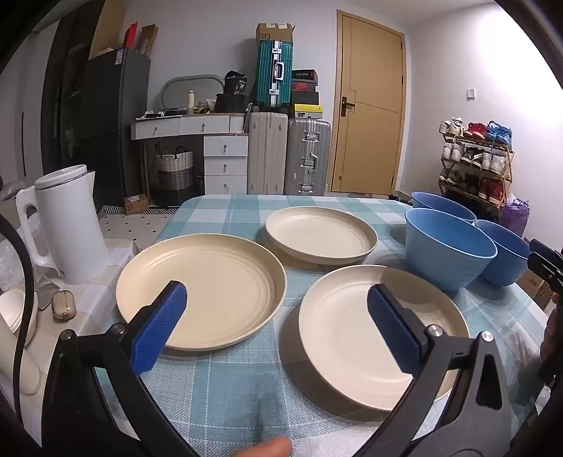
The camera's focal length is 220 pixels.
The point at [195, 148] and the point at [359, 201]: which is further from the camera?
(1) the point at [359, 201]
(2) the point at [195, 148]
(2) the point at [195, 148]
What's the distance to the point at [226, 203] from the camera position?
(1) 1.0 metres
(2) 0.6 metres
(2) 0.6 metres
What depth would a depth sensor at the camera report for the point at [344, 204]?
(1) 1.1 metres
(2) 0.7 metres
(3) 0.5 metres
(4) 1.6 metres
(2) 0.7 metres
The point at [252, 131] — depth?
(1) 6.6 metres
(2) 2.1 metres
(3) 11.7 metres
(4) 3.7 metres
(2) 2.1 metres
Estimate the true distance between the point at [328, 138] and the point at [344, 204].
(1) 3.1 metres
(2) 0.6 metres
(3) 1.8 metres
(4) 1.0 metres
(3) 1.8 metres
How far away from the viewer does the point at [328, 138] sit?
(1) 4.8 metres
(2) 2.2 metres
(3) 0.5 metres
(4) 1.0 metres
(2) 2.2 metres
